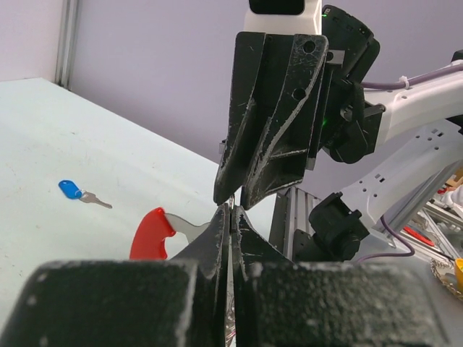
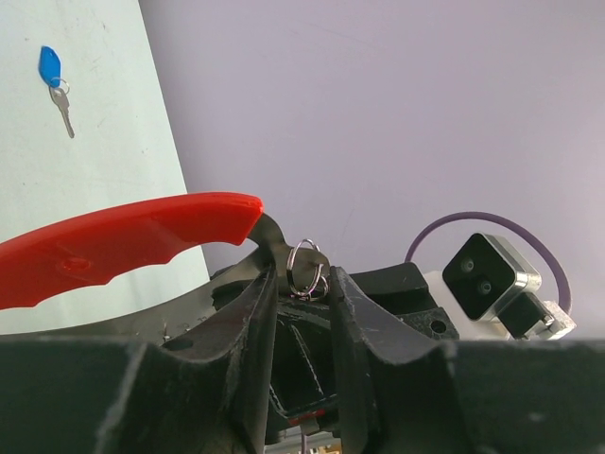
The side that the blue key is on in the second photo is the left.
